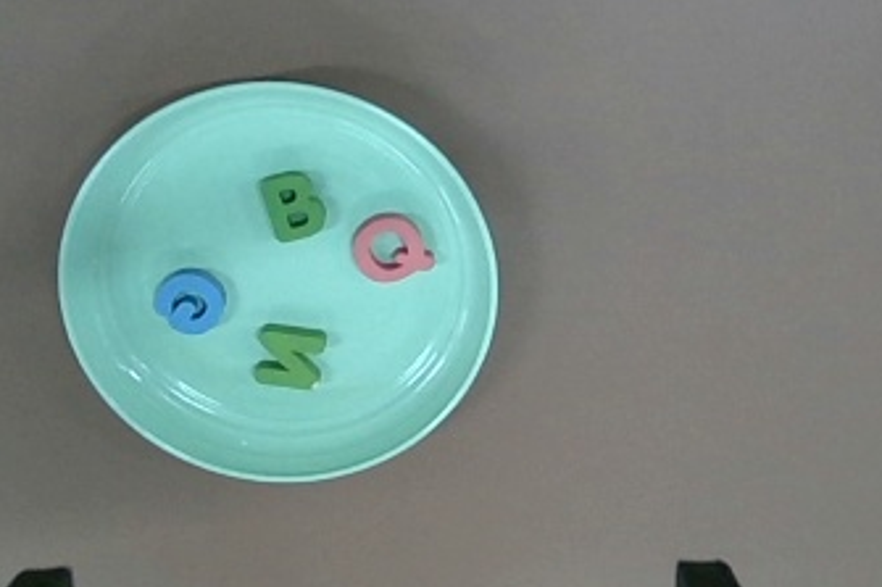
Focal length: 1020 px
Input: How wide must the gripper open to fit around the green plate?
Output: 0.197 m
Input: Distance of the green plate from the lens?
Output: 0.504 m
